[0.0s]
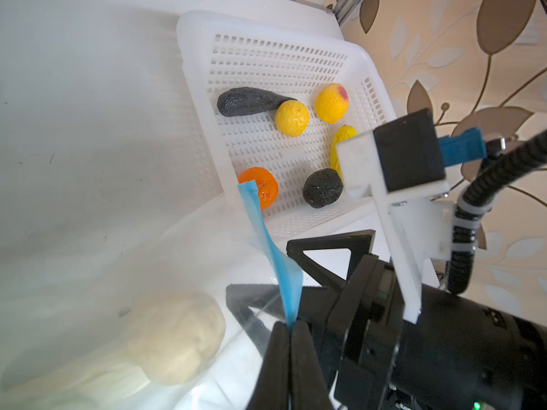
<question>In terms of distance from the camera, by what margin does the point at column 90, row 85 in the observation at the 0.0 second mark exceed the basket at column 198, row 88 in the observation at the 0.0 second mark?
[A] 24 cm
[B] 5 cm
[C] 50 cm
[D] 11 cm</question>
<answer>B</answer>
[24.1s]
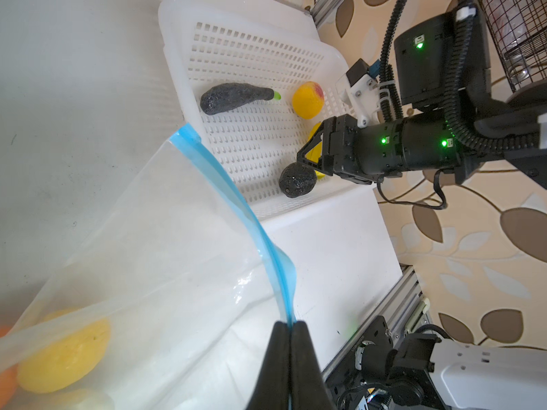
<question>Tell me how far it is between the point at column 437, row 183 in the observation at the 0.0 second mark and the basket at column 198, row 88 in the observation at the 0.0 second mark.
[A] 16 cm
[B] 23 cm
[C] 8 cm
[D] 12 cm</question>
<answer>B</answer>
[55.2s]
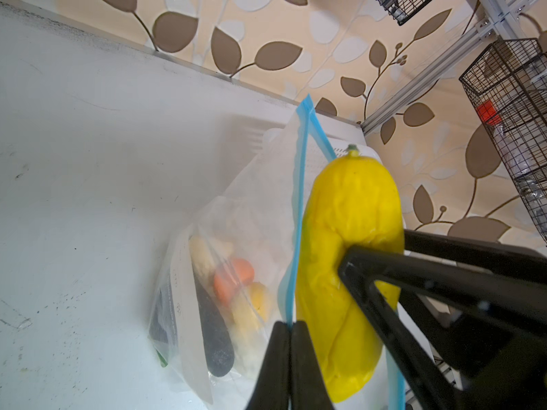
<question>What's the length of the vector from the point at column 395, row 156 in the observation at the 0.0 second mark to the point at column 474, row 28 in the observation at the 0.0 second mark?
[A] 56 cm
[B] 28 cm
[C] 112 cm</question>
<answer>A</answer>
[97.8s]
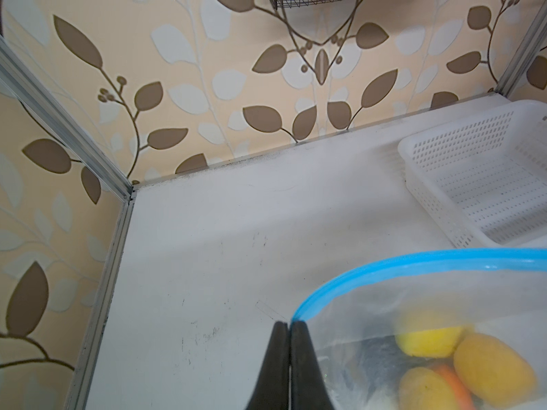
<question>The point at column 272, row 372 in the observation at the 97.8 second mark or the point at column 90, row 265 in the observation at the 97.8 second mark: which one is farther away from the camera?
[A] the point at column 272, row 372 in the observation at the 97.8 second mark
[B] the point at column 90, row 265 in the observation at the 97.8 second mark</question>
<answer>B</answer>
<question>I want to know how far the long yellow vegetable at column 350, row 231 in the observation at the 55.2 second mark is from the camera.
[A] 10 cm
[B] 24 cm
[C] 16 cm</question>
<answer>A</answer>
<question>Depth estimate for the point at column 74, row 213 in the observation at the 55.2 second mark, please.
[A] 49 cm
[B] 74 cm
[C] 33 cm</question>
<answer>C</answer>
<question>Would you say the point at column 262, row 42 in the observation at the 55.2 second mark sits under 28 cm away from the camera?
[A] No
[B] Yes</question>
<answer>A</answer>
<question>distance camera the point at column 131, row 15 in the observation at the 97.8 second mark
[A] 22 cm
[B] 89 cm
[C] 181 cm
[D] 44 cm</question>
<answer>D</answer>
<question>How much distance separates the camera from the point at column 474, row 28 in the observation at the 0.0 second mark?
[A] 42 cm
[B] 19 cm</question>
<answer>A</answer>
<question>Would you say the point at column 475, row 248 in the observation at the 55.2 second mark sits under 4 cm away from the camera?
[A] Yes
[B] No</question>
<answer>B</answer>
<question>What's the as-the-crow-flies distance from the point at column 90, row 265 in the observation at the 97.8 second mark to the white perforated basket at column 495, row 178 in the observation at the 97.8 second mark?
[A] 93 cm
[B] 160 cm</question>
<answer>A</answer>
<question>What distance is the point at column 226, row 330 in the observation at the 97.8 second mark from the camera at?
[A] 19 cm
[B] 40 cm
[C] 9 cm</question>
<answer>B</answer>
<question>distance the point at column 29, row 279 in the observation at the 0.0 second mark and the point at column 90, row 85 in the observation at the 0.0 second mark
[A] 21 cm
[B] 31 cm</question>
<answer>A</answer>
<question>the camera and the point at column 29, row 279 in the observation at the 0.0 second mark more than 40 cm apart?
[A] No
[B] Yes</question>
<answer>A</answer>
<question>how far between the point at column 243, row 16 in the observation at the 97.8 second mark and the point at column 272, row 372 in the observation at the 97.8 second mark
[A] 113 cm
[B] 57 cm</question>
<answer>B</answer>
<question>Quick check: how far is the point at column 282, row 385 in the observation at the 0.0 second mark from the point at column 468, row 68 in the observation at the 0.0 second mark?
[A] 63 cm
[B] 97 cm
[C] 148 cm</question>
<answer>A</answer>
